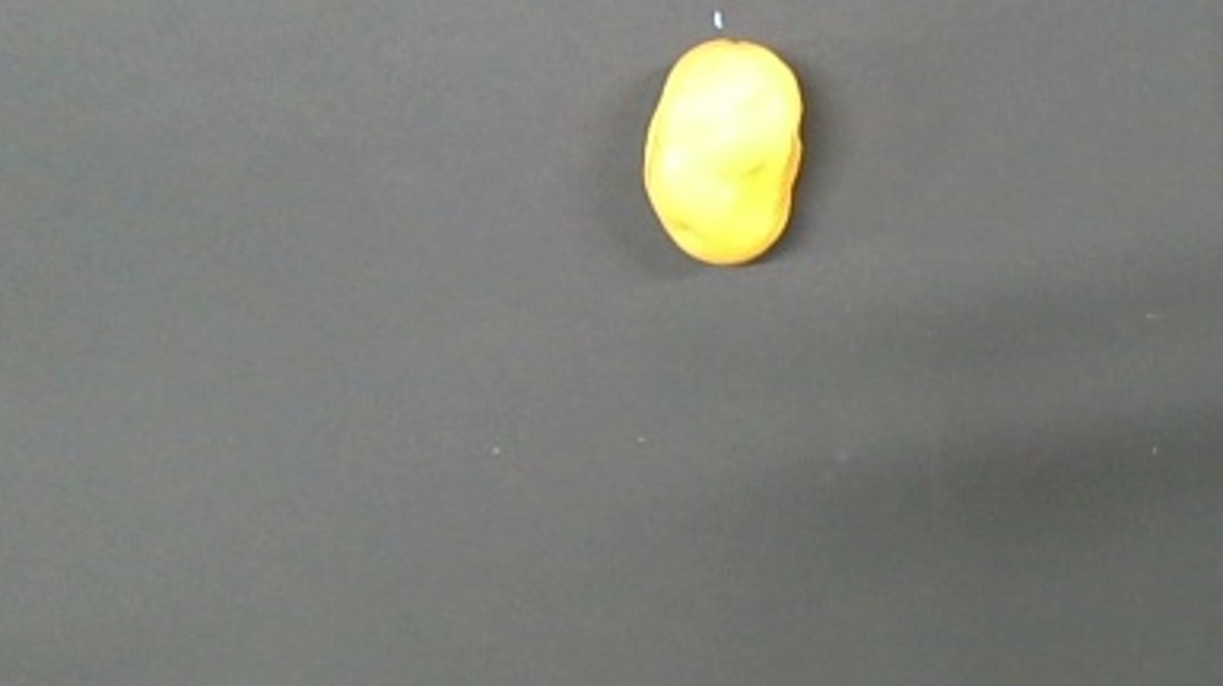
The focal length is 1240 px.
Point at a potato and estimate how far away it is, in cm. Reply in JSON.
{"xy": [725, 157], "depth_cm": 48.4}
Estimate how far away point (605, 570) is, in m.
0.580
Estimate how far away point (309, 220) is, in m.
0.535
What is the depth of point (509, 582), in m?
0.580
